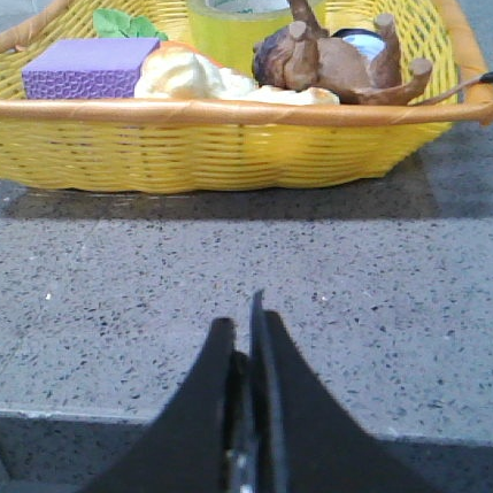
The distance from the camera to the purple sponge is 28 centimetres.
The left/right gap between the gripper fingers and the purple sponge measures 8 centimetres to the left.
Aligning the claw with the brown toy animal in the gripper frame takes 4 centimetres to the right and 4 centimetres up.
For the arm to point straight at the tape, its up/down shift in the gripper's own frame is 5 centimetres up.
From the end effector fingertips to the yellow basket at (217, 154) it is 16 centimetres.
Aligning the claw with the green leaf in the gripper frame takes 9 centimetres to the left and 5 centimetres up.
